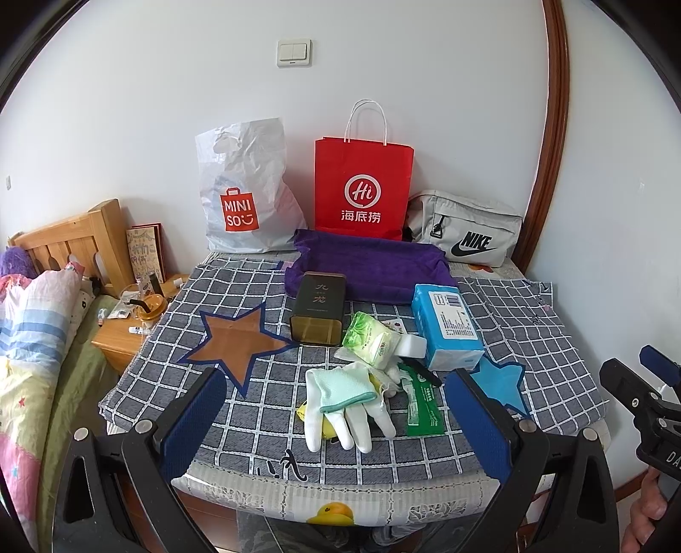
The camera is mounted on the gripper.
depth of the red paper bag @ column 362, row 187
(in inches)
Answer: approx. 22.7 inches
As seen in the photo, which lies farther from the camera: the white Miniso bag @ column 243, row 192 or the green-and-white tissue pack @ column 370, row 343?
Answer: the white Miniso bag
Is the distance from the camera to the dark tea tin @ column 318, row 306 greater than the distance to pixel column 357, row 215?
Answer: no
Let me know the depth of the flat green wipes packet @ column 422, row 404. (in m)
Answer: approx. 0.321 meters
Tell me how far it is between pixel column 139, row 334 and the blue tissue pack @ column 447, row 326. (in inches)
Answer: approx. 30.4 inches
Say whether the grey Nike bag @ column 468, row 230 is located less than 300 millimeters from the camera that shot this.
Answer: no
